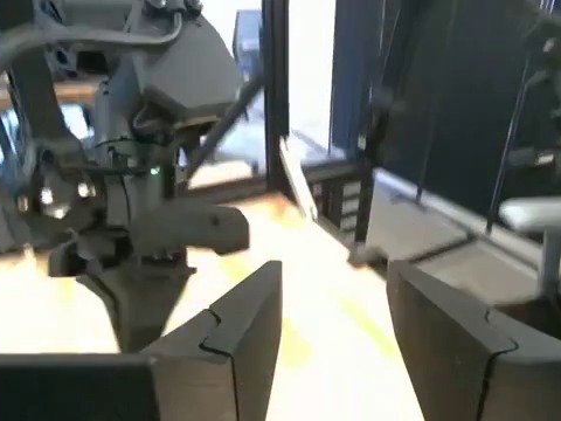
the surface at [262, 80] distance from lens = 641 mm.
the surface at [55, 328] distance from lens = 443 mm.
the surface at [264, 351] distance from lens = 80 mm.
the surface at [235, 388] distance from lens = 61 mm.
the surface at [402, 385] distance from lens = 365 mm.
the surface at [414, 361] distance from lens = 86 mm.
